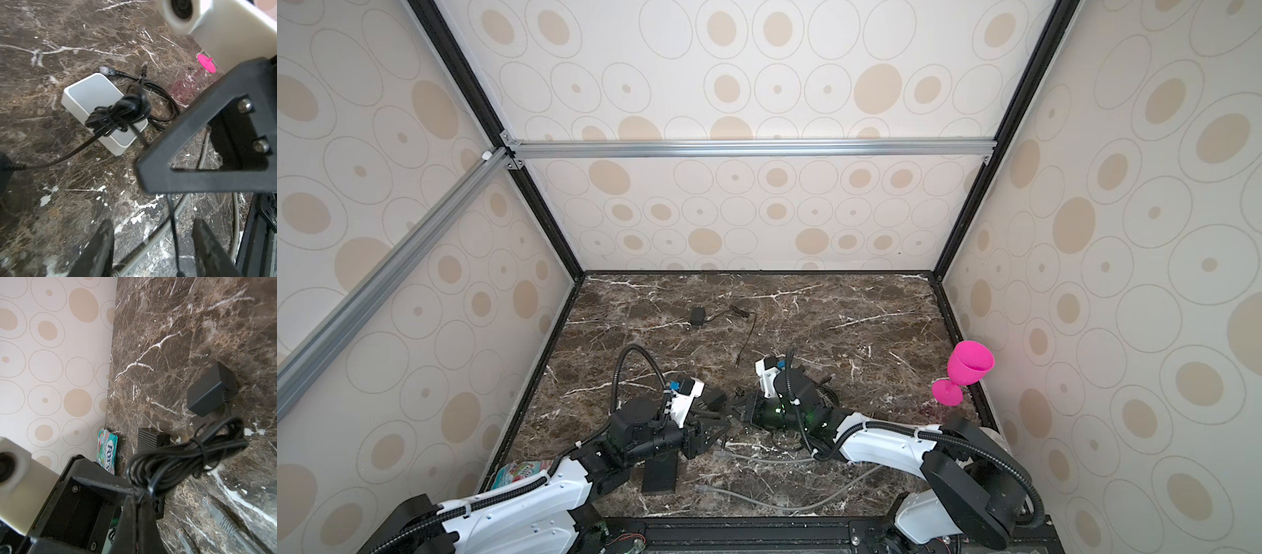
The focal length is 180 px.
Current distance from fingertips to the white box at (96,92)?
19.5 centimeters.
